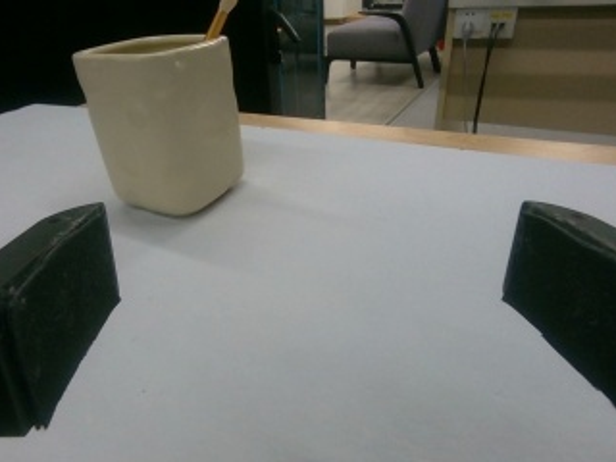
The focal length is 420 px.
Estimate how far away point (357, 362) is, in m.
0.177
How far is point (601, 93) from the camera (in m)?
1.231
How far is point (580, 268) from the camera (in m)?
0.070
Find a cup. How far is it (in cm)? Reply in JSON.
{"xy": [162, 122], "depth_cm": 25.1}
